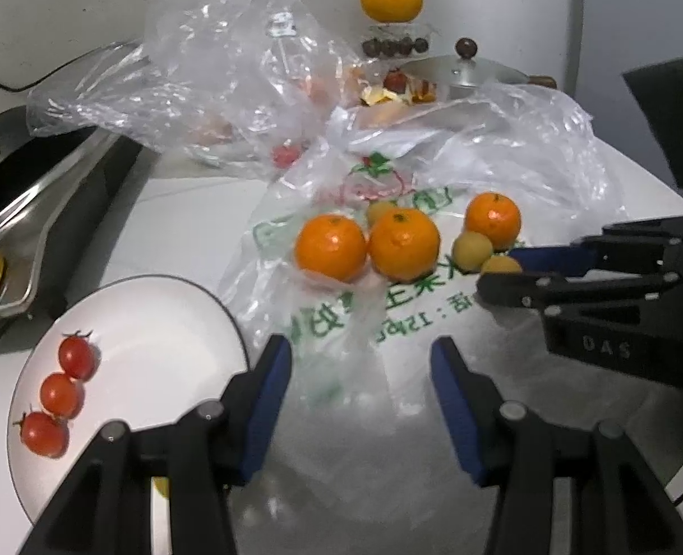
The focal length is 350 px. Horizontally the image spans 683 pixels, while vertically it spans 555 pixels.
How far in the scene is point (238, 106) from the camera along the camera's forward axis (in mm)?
289

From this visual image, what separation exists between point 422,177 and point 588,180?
0.437ft

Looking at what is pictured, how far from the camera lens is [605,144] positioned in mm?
334

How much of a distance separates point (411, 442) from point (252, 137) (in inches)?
11.56

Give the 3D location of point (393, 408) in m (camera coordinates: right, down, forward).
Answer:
(0.025, 0.064, 0.157)

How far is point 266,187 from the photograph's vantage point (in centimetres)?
31.8

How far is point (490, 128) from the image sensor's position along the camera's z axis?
0.234 metres

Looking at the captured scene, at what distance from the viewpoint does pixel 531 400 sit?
14.7 centimetres

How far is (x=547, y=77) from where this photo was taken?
36.1 cm

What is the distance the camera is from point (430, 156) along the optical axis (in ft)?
0.835

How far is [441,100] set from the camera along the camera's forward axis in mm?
350

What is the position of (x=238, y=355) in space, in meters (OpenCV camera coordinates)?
(-0.049, 0.037, 0.155)

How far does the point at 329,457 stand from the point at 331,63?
1.162 feet

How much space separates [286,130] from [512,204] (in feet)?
0.705

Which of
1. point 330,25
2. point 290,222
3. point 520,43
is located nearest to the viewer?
point 290,222

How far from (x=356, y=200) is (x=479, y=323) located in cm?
12.9

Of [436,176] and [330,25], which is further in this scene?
[330,25]

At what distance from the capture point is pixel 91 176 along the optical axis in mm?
255

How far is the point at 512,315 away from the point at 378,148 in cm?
15.3

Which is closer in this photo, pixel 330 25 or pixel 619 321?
pixel 619 321

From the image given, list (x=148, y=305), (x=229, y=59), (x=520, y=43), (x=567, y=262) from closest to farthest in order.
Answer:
(x=567, y=262)
(x=148, y=305)
(x=229, y=59)
(x=520, y=43)

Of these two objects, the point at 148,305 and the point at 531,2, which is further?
the point at 531,2

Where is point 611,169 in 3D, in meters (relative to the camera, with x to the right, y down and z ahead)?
(0.205, -0.079, 0.192)
